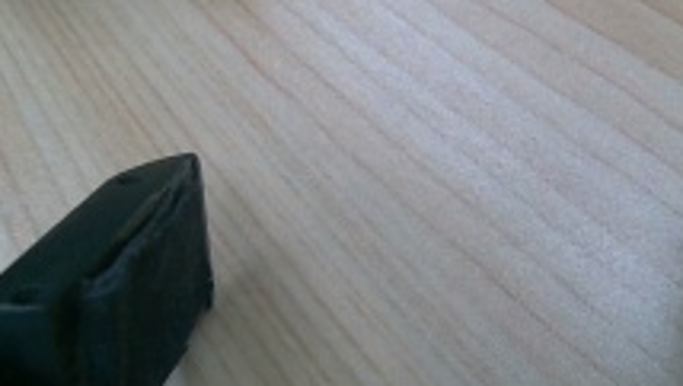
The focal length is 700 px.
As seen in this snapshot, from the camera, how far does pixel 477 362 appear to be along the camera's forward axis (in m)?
0.099

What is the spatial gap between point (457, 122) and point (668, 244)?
3.9 centimetres

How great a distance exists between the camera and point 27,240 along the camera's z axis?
0.369 ft

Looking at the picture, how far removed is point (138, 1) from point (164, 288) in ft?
0.244

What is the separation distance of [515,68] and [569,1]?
0.062 ft

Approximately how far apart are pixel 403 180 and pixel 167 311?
4.7 centimetres

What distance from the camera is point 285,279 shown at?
107 mm

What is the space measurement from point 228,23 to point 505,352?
7.5 centimetres

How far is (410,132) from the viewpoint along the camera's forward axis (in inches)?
4.52

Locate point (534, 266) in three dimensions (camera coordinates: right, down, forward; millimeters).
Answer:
(29, 11, 104)

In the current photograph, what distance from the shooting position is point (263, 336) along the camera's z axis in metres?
0.103

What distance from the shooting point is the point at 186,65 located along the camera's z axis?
12.4 cm

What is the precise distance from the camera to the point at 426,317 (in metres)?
0.102

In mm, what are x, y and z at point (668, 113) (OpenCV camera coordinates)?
(56, -13, 112)

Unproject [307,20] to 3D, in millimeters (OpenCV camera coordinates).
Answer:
(-6, -32, 126)

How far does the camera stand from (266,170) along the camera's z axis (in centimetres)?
11.4

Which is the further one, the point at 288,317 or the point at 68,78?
the point at 68,78

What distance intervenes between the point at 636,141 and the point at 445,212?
0.114 feet

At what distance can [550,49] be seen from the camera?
0.392 ft
